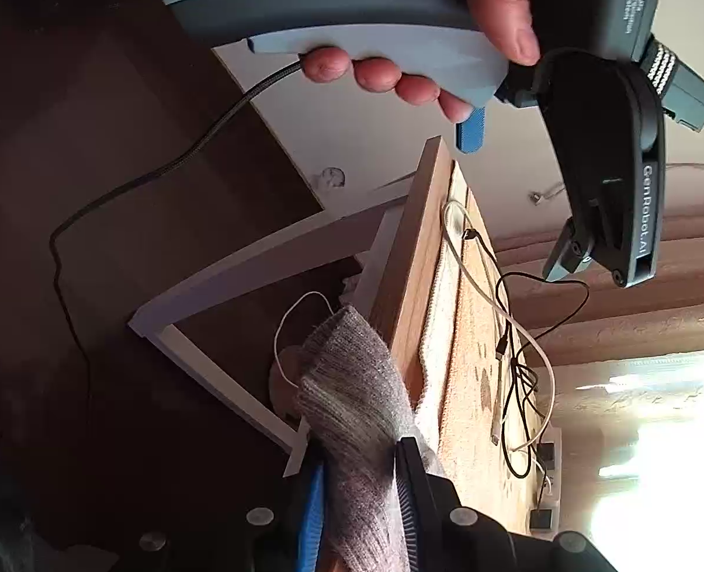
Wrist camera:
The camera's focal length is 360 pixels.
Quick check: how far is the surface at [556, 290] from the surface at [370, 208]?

731 millimetres

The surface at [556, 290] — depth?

903 millimetres

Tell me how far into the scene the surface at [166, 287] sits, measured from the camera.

816 millimetres

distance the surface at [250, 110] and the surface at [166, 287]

788 millimetres

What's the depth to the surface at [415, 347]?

198 millimetres

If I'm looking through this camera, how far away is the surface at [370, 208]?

431 millimetres

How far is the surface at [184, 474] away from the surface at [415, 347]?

779 millimetres

